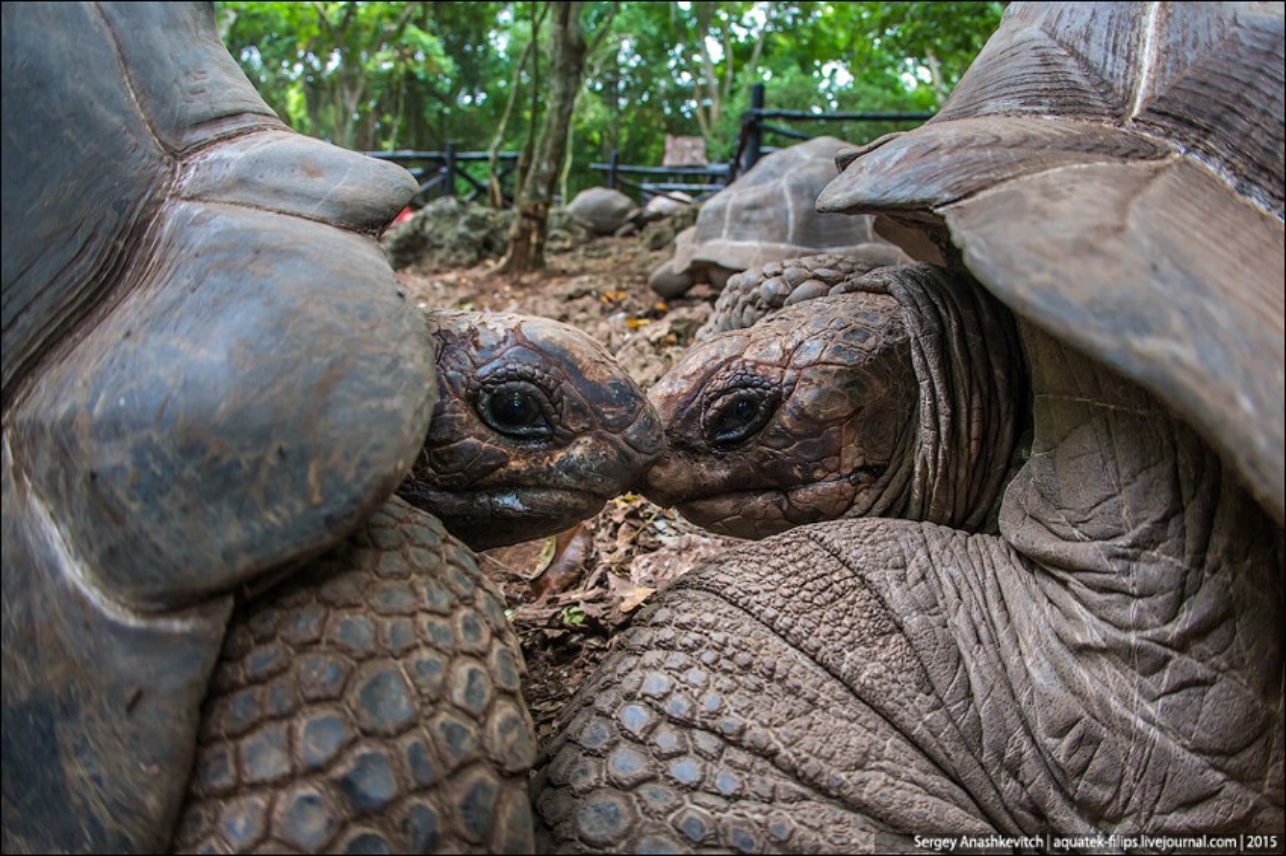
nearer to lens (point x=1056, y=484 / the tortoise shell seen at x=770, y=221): point x=1056, y=484
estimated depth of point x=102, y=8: 1.25 meters
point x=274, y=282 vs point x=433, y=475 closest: point x=274, y=282
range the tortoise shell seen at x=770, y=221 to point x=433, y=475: 2.45 meters
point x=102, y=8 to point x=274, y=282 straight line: 0.34 meters
